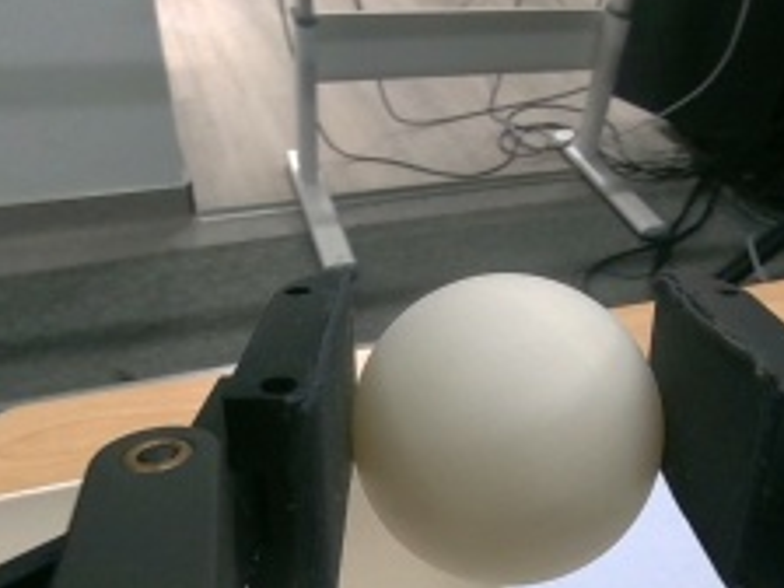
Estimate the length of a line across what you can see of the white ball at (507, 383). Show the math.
Physical size: about 4.6 cm
Edges: (507, 274), (507, 582)
Apparent size = 582 - 274 = 308 px
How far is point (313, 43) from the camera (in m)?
1.63
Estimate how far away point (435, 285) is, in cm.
169.4
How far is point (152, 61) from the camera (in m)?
1.54
